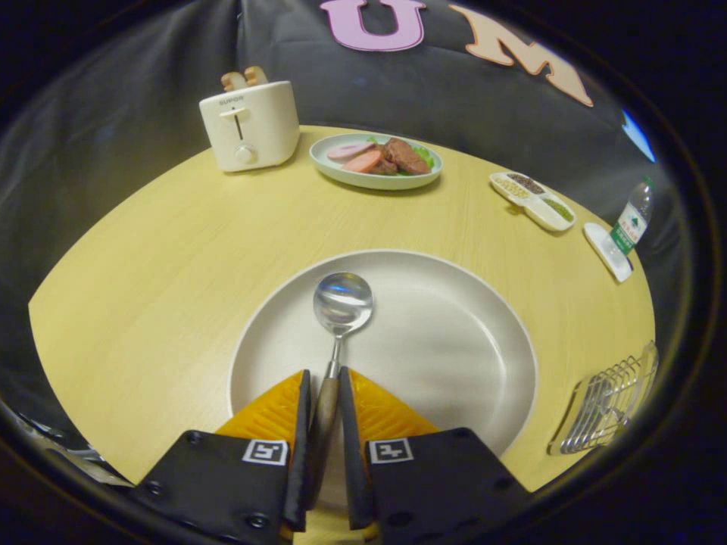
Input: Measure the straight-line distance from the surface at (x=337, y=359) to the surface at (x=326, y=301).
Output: 4.8 centimeters.
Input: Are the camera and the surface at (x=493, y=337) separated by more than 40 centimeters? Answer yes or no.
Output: No.
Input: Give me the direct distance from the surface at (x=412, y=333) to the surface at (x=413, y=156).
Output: 31.8 centimeters.
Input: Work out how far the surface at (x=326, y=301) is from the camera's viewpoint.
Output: 17.3 centimeters.
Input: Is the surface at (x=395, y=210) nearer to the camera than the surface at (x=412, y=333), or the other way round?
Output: The surface at (x=412, y=333).
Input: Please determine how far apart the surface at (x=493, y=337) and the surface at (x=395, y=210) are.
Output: 19.8 centimeters.
